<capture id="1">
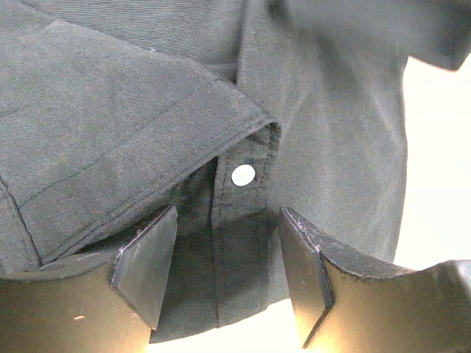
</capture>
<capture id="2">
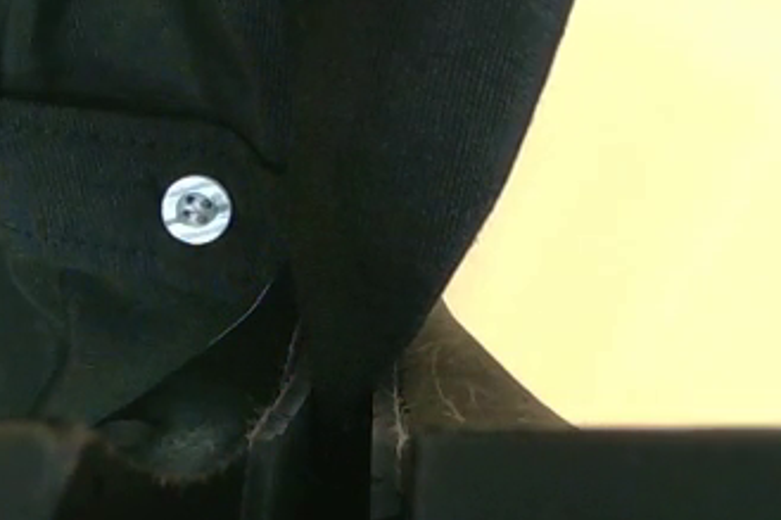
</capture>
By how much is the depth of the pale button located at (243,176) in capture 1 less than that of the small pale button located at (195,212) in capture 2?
5.5 cm
